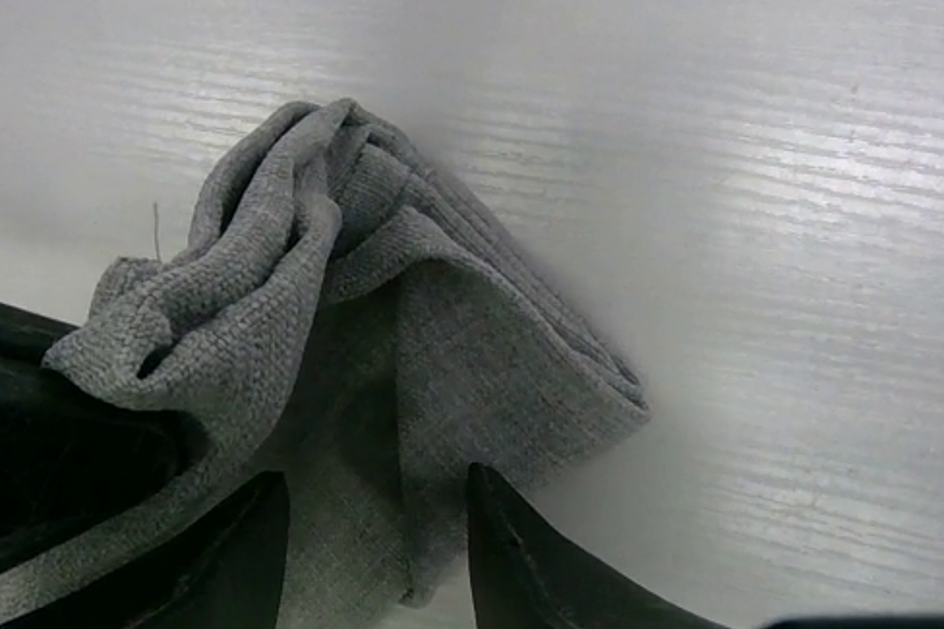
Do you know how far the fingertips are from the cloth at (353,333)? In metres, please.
0.031
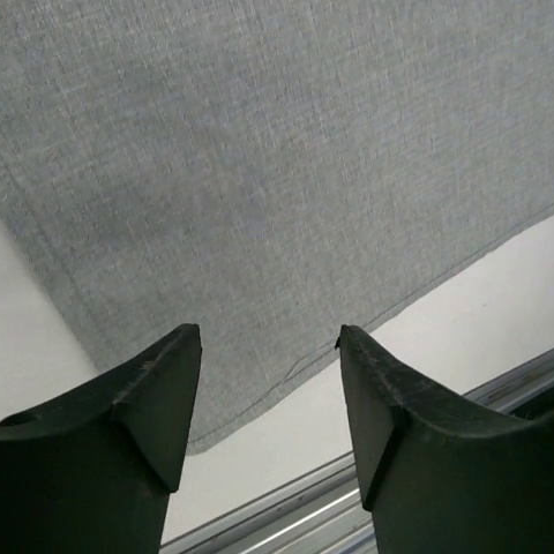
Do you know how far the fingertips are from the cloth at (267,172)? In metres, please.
0.089
